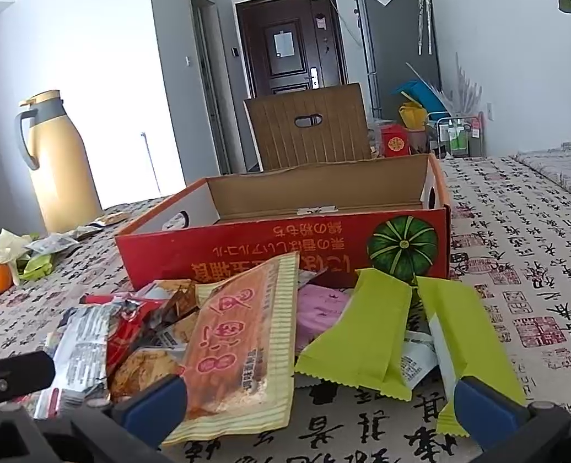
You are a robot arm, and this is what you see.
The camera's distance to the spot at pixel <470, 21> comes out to 1.790 meters.
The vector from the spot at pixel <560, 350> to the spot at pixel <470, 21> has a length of 2.119 meters.
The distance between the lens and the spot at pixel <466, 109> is 2.212 meters.
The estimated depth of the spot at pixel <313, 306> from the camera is 0.268 meters.
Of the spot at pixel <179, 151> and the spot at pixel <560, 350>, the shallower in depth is the spot at pixel <560, 350>.
